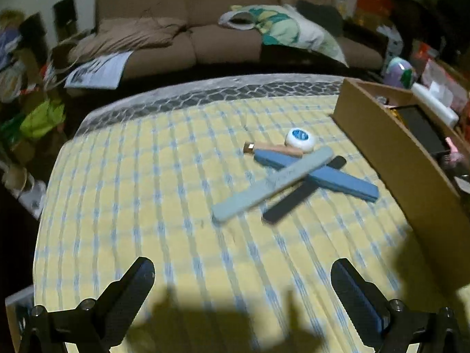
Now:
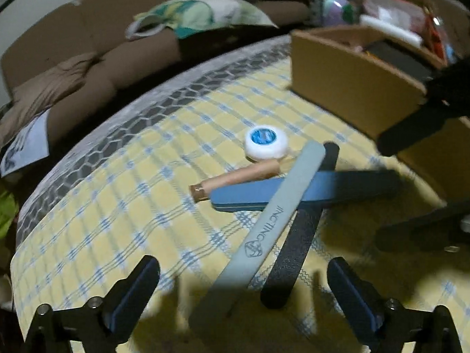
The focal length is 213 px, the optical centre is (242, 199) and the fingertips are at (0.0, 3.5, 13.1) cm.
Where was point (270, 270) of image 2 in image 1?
[274, 205]
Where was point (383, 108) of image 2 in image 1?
[389, 152]
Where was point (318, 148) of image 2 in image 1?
[330, 151]
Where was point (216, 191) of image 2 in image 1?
[259, 151]
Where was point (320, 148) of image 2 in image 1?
[332, 153]
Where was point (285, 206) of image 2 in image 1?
[297, 171]
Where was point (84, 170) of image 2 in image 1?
[163, 107]
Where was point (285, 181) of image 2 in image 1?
[301, 160]
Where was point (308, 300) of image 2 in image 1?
[290, 228]
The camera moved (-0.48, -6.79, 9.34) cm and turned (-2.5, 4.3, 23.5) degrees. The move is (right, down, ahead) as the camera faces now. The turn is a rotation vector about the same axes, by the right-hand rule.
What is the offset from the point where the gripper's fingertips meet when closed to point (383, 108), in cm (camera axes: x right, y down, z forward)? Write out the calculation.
Same point in image 1: (389, 152)
Lens distortion: too large to triangulate
Depth by eye ≈ 16.3 cm
Right of the camera ≈ 14.1 cm
Down from the camera ≈ -9.1 cm
From the fingertips = (right, down, depth) − fingertips = (14.1, -9.1, 16.3) − (0.0, 3.5, 13.1) = (14.1, -12.6, 3.2) cm
If I closed now, would that point be between the fingertips? no
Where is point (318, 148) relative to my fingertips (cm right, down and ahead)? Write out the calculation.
Same point in image 1: (330, 151)
Lens distortion: too large to triangulate
Depth by eye ≈ 16.5 cm
Right of the camera ≈ 6.4 cm
Down from the camera ≈ -4.3 cm
From the fingertips = (right, down, depth) − fingertips = (6.4, -4.3, 16.5) − (0.0, 3.5, 13.1) = (6.4, -7.8, 3.4) cm
If I closed now, would that point be between the fingertips? no
